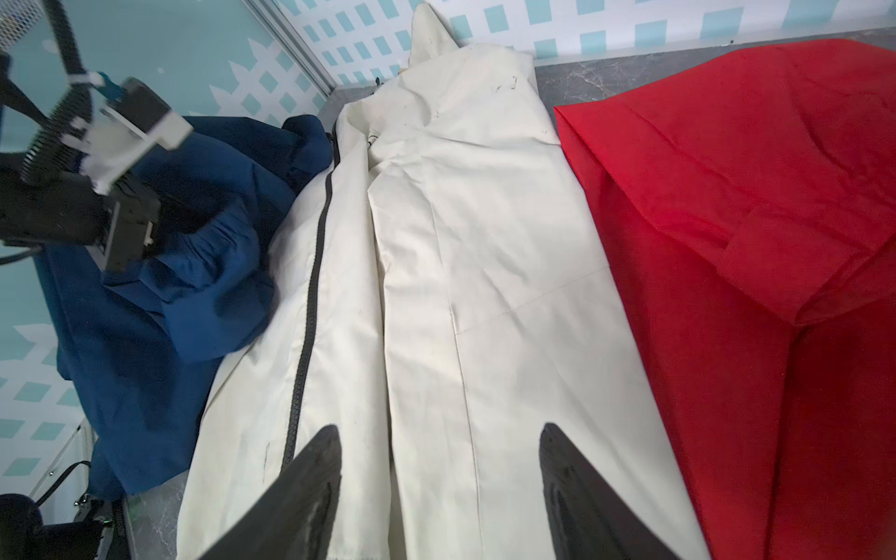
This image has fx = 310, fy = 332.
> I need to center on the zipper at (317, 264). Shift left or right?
left
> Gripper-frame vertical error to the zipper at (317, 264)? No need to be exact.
5 centimeters down
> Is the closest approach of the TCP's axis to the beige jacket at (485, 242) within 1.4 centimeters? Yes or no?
no
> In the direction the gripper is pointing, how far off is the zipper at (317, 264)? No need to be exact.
roughly 22 centimeters
